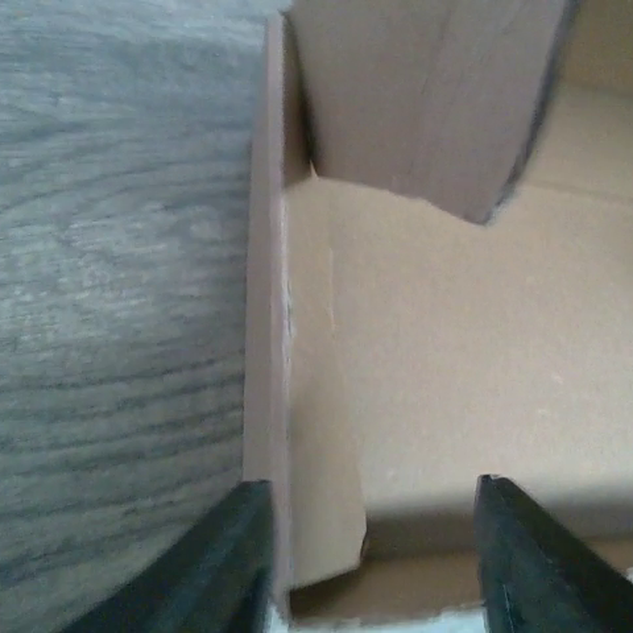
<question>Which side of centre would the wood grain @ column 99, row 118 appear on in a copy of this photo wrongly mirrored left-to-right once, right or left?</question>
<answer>Right</answer>
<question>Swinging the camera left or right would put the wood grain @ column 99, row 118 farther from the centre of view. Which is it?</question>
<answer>Right</answer>
